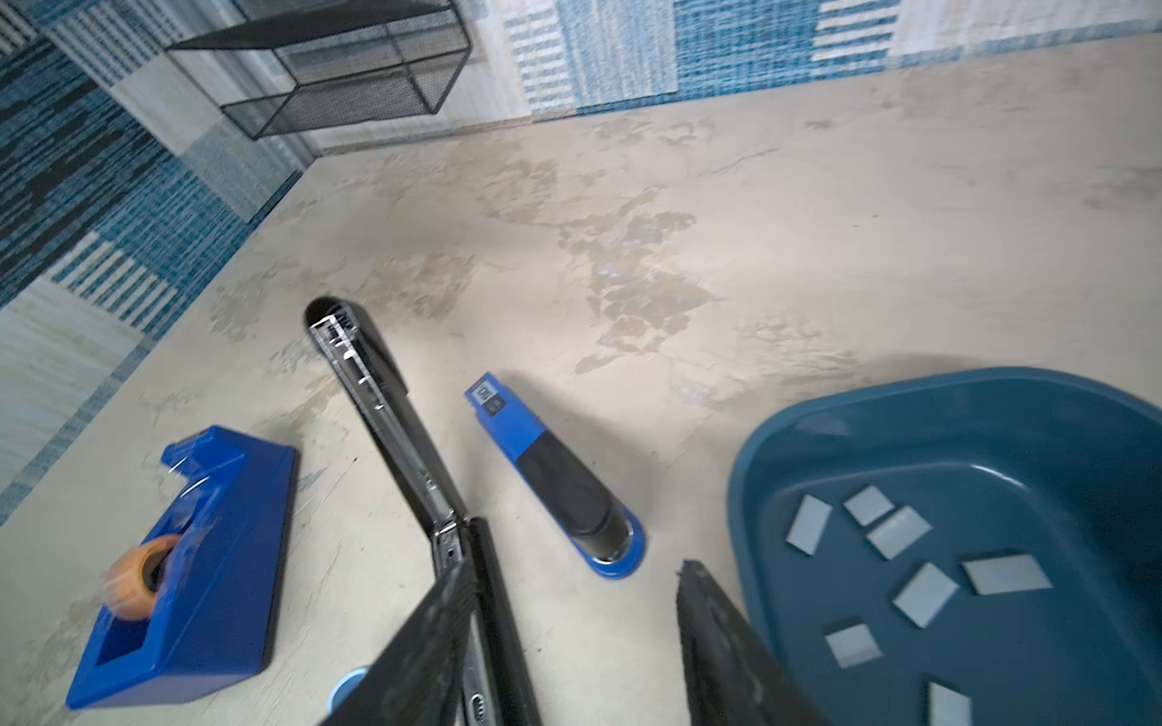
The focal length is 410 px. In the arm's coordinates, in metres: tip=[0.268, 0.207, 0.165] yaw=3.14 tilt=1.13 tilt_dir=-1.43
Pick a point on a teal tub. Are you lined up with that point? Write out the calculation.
Teal tub: pixel (754, 452)
Going straight down, the gripper lands at: (655, 643)
Error right in the image ≈ 0.060 m
Error up in the image ≈ 0.060 m
Image right, in the arm's axes = (cos(yaw), sin(yaw)) = (cos(3.14), sin(3.14)) = (-1.000, 0.002)
Image up, in the arm's axes = (-sin(yaw), cos(yaw)) = (-0.002, -1.000)
Move = error right × image right + error up × image up = 0.060 × (-1.000, 0.002) + 0.060 × (-0.002, -1.000) = (-0.060, -0.060) m
Target = tip + move = (0.268, 0.207) + (-0.060, -0.060) = (0.208, 0.147) m
Distance to move = √((-0.060)² + (-0.060)²) = 0.085 m
Lined up (within 0.02 m)? 0.085 ≥ 0.02, so no
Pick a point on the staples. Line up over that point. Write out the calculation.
Staples: pixel (925, 593)
Going straight down, the gripper lands at: (655, 643)
Error right in the image ≈ 0.125 m
Error up in the image ≈ 0.013 m
Image right, in the arm's axes = (cos(yaw), sin(yaw)) = (cos(3.14), sin(3.14)) = (-1.000, 0.002)
Image up, in the arm's axes = (-sin(yaw), cos(yaw)) = (-0.002, -1.000)
Move = error right × image right + error up × image up = 0.125 × (-1.000, 0.002) + 0.013 × (-0.002, -1.000) = (-0.125, -0.013) m
Target = tip + move = (0.268, 0.207) + (-0.125, -0.013) = (0.143, 0.194) m
Distance to move = √((-0.125)² + (-0.013)²) = 0.126 m
Lined up before moving (within 0.02 m)? 0.126 ≥ 0.02, so no
